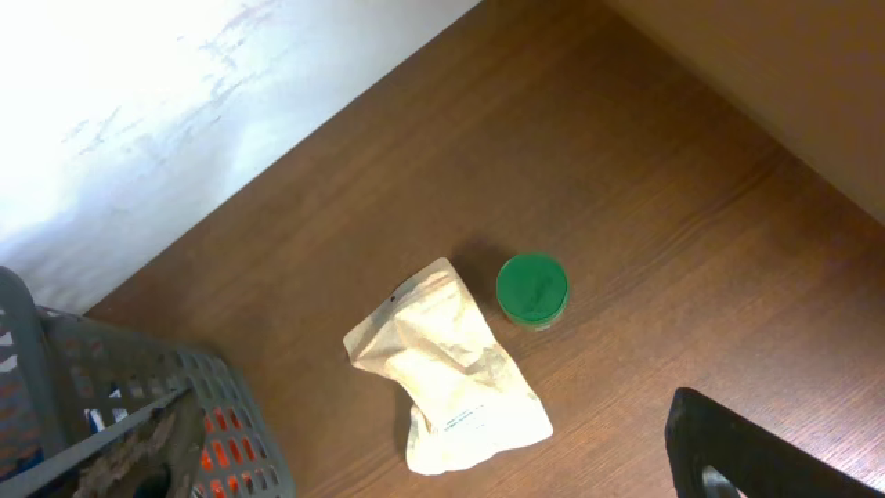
claw tip to the white pouch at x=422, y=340 distance (cm): 38
Euclidean distance to the green-lidded jar from fingertips (cm): 33
